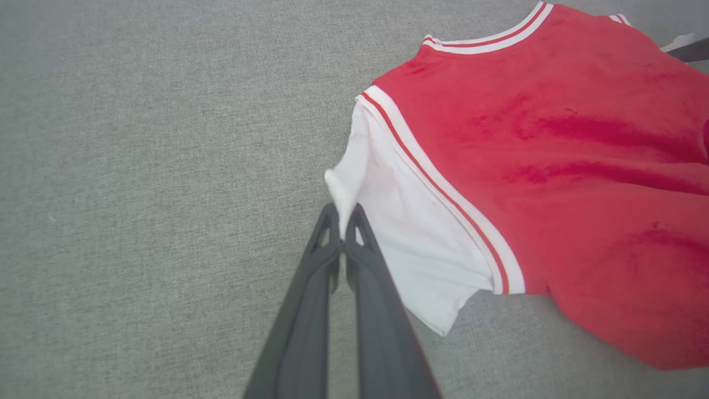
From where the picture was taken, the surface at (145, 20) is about 0.222 m away.
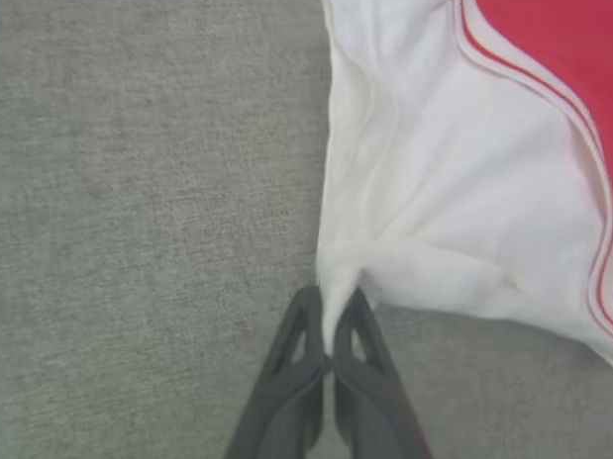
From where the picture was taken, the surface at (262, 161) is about 0.159 m away.
